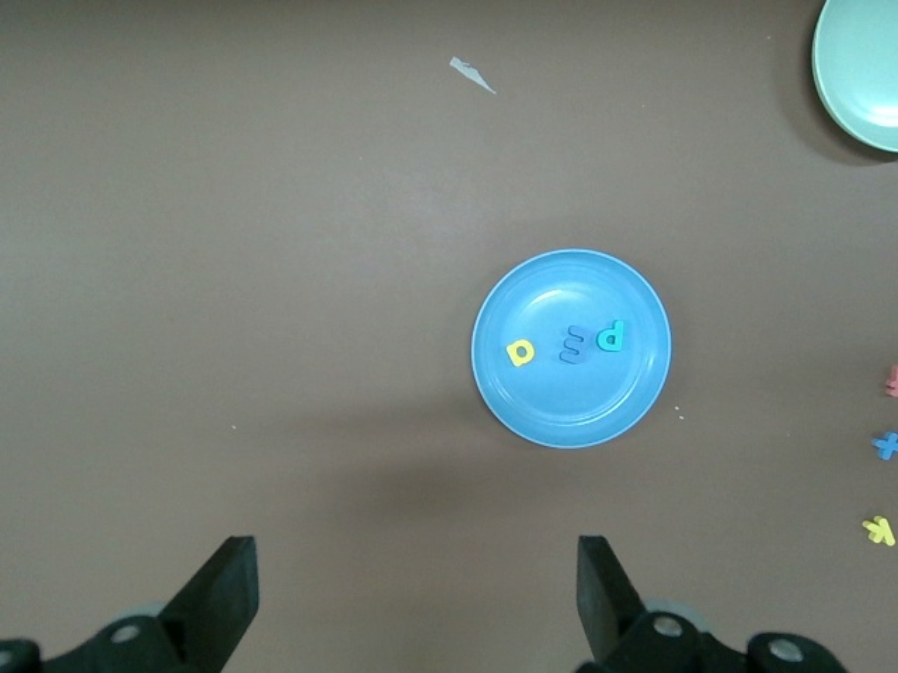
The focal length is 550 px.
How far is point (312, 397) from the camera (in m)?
0.56
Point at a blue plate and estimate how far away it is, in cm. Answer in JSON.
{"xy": [571, 330], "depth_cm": 54.7}
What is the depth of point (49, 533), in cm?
57.0
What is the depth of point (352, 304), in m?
0.55
